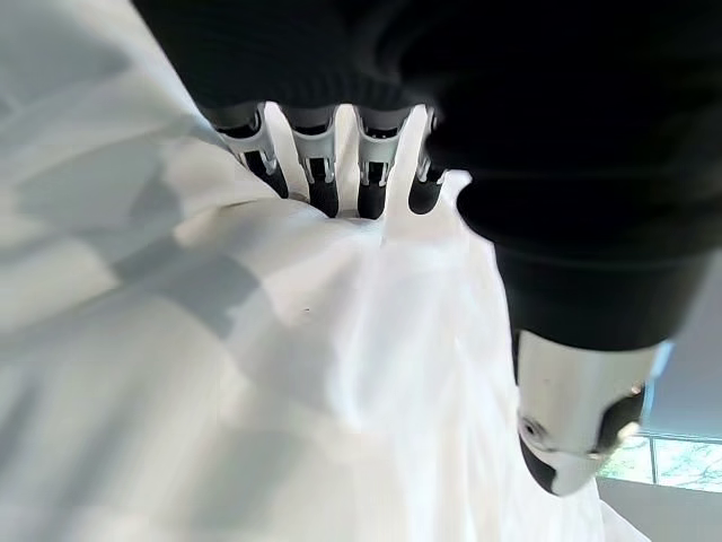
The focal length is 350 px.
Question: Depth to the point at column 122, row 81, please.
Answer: 4.9 in

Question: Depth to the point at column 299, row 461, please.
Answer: 4.8 in

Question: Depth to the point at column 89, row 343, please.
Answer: 3.9 in

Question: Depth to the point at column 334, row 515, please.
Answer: 4.8 in

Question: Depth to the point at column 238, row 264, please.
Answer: 5.2 in

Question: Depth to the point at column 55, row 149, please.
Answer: 4.3 in

